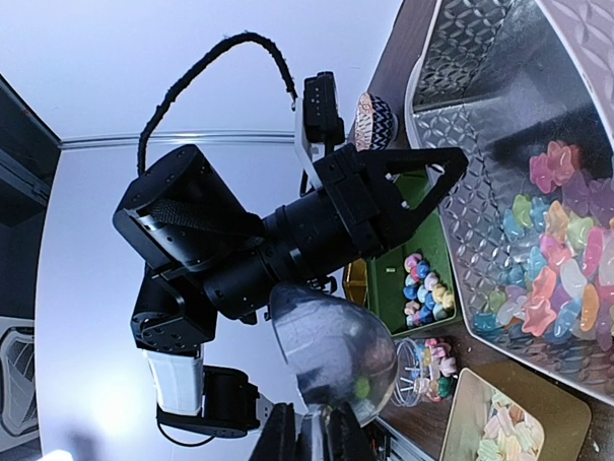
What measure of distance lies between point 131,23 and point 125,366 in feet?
2.709

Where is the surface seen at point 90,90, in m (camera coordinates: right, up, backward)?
(-0.560, 0.362, -0.721)

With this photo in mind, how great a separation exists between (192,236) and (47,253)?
0.972m

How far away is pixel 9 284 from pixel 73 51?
3.167 metres

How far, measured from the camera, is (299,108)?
24.1cm

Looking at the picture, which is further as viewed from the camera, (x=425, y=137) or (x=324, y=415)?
(x=425, y=137)

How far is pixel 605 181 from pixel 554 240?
50mm

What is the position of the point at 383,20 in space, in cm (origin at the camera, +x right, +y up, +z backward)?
(14.6, 40.3, -56.7)

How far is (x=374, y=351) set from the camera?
0.110m

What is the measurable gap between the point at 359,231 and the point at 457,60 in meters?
0.125

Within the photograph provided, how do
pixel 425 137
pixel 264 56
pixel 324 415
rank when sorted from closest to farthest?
pixel 324 415 → pixel 425 137 → pixel 264 56

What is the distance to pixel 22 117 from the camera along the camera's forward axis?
7.408 feet

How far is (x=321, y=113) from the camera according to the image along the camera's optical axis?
238 millimetres

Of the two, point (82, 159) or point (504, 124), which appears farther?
point (82, 159)

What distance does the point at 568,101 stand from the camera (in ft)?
0.476

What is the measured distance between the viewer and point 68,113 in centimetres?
79.3

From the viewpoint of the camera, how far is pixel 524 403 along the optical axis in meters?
0.178

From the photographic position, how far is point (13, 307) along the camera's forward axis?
240.5 cm

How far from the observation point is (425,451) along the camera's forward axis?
389mm

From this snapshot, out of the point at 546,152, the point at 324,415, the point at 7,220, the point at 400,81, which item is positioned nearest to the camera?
the point at 324,415

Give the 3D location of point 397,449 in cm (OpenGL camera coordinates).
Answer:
(15.3, -36.9, -48.8)

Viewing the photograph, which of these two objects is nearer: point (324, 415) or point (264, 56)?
point (324, 415)

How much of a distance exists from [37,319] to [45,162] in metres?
2.734
